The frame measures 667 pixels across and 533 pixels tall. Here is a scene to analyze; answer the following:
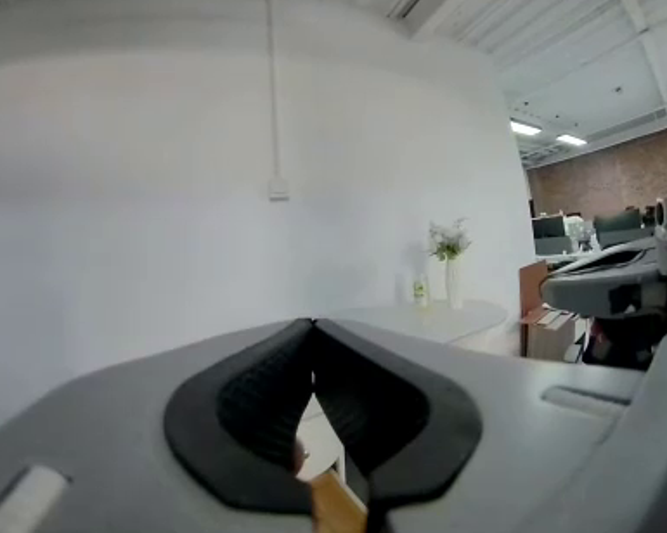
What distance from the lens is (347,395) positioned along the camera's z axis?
0.102m

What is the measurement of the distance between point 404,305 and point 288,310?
0.556 metres

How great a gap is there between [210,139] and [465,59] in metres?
2.048

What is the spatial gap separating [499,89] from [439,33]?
0.736m

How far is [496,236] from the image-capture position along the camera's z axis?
5.399 feet

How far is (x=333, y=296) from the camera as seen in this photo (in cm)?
121.9

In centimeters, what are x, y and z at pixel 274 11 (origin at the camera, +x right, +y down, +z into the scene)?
(-31.3, -139.8, 98.1)

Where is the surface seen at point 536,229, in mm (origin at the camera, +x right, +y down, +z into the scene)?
(3108, -405, 3513)

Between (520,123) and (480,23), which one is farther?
(520,123)

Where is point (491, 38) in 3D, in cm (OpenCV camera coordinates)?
(143.7, -183.8, 152.2)

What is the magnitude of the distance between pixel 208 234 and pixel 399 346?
41.58 inches

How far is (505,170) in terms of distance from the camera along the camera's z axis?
5.556ft

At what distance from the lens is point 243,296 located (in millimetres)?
1070

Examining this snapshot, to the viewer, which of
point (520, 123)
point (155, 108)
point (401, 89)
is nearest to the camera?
point (155, 108)

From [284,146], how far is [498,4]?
1949mm

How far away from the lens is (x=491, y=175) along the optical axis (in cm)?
162.5

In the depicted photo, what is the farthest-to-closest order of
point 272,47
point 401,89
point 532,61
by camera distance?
point 532,61
point 401,89
point 272,47

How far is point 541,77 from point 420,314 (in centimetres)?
321.1

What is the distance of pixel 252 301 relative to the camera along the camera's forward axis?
3.559ft

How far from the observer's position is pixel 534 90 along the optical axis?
7.891ft

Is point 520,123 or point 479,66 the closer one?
point 479,66

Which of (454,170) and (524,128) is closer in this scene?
(454,170)

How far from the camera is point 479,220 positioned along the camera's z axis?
1.573 meters
